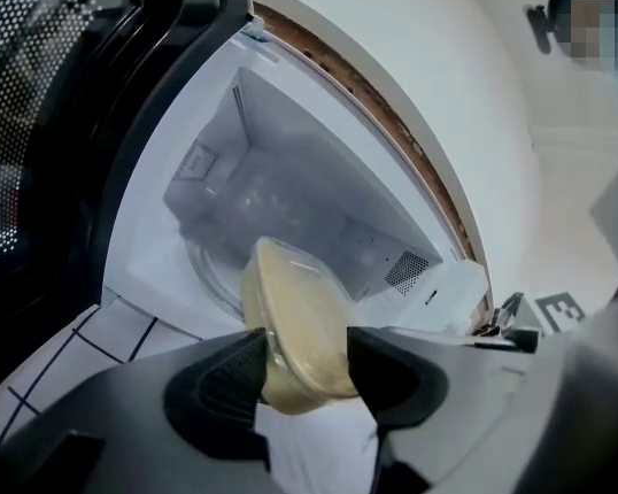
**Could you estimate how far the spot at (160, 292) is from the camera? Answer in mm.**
Its depth is about 115 millimeters.

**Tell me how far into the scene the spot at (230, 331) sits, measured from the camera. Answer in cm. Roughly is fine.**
Looks like 14 centimeters.

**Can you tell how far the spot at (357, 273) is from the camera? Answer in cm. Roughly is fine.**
The spot at (357, 273) sits about 31 centimeters away.

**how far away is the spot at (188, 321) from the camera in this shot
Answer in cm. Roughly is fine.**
About 13 centimeters.

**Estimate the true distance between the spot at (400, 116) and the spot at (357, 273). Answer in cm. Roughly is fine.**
Looks like 62 centimeters.

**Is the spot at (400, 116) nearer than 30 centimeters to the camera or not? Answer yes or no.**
No

